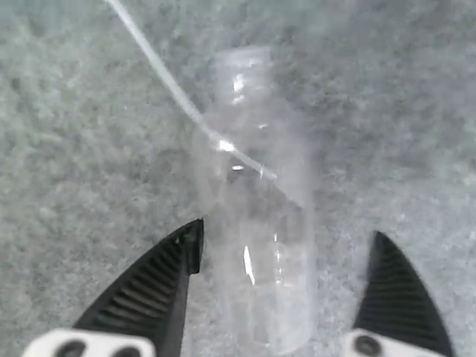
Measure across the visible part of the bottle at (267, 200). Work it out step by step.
True size ≈ 4.8 cm
Edge pixels: (202, 208), (311, 195)
Apparent size = √((311 − 202)² + (208 − 195)²) = 110 px
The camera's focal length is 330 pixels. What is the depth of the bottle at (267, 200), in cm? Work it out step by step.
Depth = focal length × true size ÷ apparent size = 330 × 4.8 ÷ 110 = 14.4 cm
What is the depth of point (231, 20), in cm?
12.1
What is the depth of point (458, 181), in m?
0.153
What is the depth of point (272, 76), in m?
0.129
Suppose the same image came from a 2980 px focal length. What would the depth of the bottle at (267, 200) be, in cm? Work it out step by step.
Depth = focal length × true size ÷ apparent size = 2980 × 4.8 ÷ 110 = 130.0 cm
